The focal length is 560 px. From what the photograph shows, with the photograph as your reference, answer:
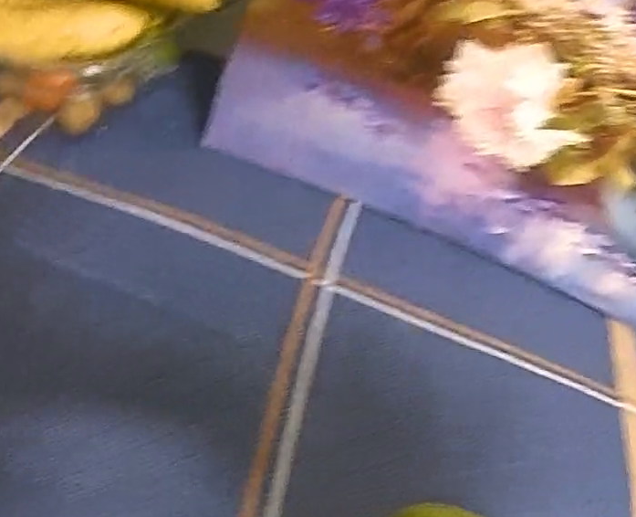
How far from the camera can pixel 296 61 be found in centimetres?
29.7

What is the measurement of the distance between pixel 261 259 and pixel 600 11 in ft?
0.715

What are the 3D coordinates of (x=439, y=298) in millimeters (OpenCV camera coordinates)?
(68, 22, 308)

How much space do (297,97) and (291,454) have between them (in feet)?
0.628

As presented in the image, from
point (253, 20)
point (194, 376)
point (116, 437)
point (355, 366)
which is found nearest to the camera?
point (116, 437)

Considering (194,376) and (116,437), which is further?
(194,376)

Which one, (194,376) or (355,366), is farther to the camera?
(355,366)

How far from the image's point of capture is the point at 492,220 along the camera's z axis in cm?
32.9

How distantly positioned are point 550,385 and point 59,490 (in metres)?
0.258

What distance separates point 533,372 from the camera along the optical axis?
11.55 inches

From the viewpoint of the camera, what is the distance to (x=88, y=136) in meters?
0.314

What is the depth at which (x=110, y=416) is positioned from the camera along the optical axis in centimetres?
21.7

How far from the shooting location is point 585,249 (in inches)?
12.85

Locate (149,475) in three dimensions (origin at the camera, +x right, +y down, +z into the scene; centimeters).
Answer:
(-7.1, 8.1, 20.6)

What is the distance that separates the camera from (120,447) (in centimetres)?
21.0

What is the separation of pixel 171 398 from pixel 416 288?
0.147m

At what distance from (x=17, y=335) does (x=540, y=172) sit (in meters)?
0.284

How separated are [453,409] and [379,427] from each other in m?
0.043

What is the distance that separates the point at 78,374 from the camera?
224 mm

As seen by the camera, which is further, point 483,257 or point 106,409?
point 483,257

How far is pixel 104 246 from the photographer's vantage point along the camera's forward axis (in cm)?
26.8

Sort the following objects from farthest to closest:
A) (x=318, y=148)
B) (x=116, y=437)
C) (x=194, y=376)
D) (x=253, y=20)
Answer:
(x=318, y=148), (x=253, y=20), (x=194, y=376), (x=116, y=437)

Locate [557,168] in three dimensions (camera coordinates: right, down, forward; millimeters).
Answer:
(133, -57, 302)
